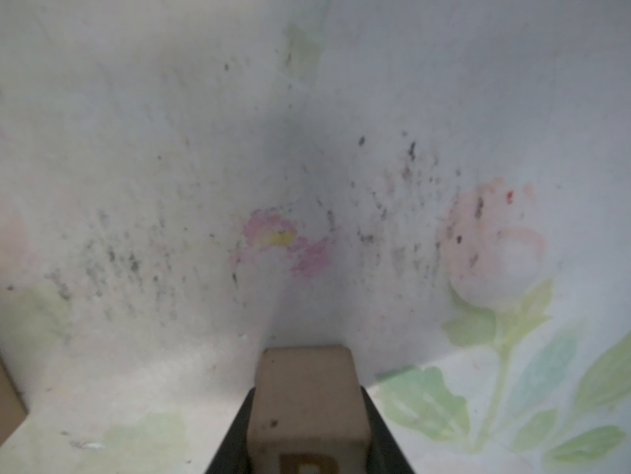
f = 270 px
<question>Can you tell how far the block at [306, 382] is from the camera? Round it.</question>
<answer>8cm</answer>
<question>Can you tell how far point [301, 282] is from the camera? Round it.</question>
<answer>8cm</answer>
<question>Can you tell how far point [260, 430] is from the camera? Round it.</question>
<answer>7cm</answer>
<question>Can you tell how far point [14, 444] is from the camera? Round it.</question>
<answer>9cm</answer>
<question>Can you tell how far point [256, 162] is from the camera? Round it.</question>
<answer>7cm</answer>
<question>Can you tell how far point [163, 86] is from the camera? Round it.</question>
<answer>6cm</answer>
